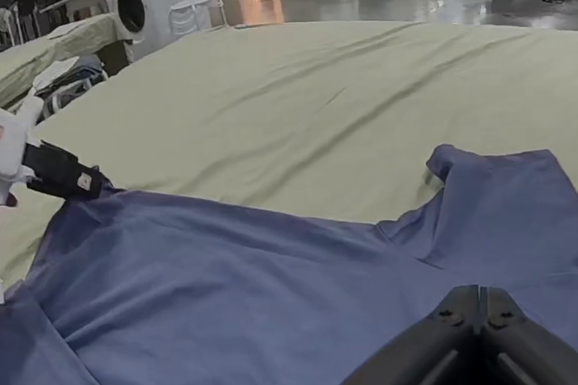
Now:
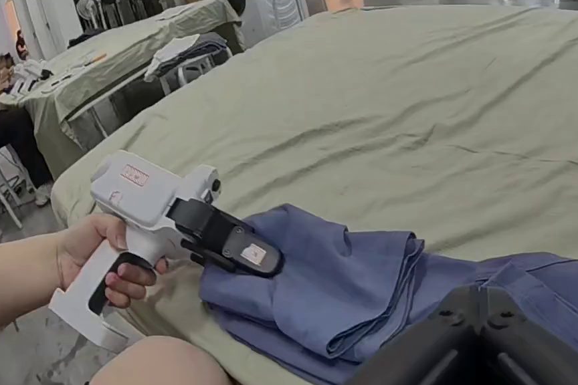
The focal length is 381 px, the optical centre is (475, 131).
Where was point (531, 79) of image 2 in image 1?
[370, 121]
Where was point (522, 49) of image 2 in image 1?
[378, 77]
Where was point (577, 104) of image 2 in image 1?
[417, 160]
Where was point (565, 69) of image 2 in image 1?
[421, 104]
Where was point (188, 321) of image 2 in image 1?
out of view
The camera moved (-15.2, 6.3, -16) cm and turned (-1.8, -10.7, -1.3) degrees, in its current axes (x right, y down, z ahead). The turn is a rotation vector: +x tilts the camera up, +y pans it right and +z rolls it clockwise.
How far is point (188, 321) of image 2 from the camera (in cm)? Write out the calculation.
In image 1: out of view, so can't triangulate
Estimated depth ~ 29.2 cm
